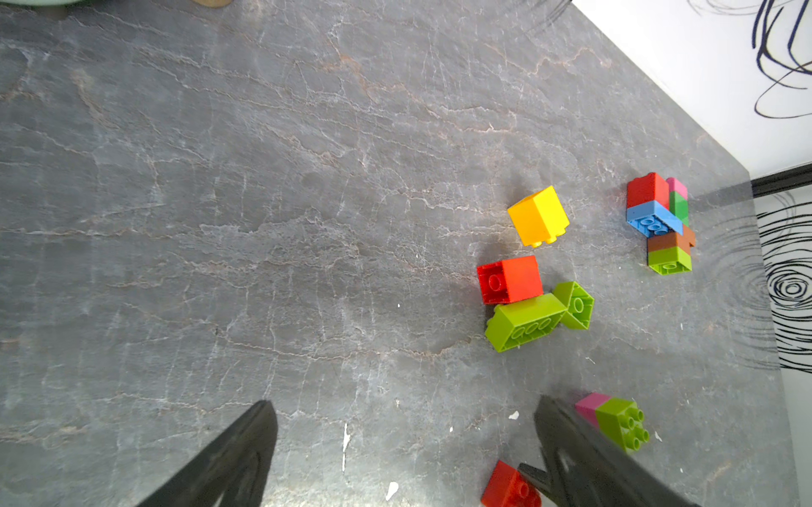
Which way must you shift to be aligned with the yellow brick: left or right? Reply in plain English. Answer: Relative to the gripper, the yellow brick is on the right.
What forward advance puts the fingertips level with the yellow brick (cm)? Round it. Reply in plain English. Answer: The yellow brick lies ahead of the gripper tips, along the gripper axis, by 18 cm.
